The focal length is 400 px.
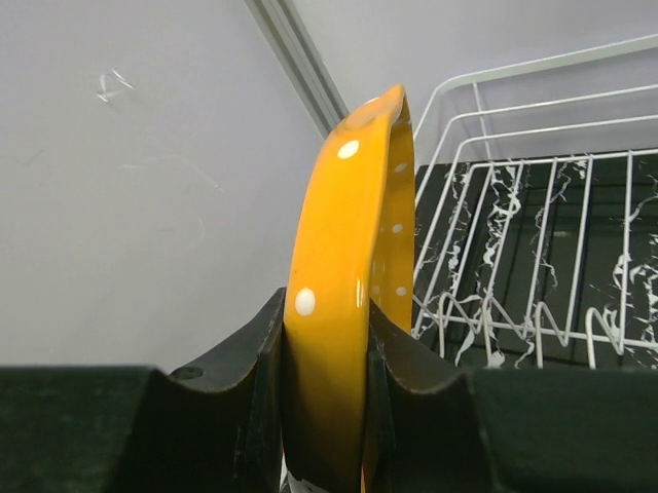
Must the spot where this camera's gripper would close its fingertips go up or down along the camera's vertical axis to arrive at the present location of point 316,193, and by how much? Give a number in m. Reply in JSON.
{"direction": "up", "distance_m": 0.035}

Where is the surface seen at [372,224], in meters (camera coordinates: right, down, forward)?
(0.011, -0.007, 0.102)

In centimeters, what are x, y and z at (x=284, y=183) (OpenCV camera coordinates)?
(-5.1, -7.4, 44.2)

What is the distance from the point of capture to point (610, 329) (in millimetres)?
291

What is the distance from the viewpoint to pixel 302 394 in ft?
0.327

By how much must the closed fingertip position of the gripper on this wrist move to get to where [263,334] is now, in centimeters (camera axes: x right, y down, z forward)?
(-1.4, 0.1, -5.1)

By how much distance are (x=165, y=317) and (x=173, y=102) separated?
181 mm

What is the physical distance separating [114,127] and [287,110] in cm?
19.2

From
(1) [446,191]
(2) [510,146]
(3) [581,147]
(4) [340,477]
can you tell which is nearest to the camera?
(4) [340,477]

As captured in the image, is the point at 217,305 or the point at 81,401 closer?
the point at 81,401

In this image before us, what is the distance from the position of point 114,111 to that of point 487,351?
33.9 cm

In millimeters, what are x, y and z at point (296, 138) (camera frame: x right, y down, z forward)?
(-38, -127, 452)

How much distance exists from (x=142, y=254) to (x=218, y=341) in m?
0.114

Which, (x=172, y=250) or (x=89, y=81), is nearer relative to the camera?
(x=89, y=81)

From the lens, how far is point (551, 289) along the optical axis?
13.04 inches

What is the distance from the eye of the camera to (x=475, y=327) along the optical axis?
1.122ft

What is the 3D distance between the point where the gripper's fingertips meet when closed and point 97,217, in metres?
0.223

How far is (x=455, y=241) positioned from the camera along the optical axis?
0.410 metres

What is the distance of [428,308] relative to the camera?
37.4cm

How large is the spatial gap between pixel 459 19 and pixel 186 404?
0.397 metres

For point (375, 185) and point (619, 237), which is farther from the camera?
point (619, 237)

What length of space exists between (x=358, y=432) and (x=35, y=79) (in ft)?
0.965

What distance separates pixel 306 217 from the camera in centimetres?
10.9

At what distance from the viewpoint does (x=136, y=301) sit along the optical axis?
317mm

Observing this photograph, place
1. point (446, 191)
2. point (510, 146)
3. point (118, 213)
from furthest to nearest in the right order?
1. point (446, 191)
2. point (510, 146)
3. point (118, 213)

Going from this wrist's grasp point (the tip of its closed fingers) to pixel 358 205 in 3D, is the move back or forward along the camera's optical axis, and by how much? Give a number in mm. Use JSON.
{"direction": "back", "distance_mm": 45}

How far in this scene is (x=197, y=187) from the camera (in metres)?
0.355
